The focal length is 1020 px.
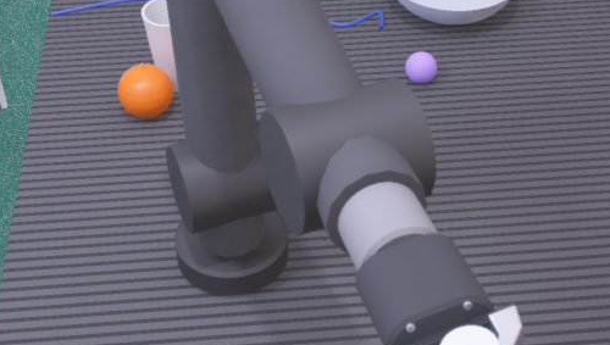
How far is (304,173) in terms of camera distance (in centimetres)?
66.4

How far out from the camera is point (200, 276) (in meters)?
1.03

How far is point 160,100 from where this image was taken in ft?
4.02

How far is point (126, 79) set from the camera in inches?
48.20

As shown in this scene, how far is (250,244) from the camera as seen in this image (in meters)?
1.03

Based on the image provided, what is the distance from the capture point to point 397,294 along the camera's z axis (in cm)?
57.6

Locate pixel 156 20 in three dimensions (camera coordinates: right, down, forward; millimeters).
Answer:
(-185, -191, 1276)

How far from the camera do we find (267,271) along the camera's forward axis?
1034 mm

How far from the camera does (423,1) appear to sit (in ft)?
4.72

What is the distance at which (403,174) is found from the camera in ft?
2.13
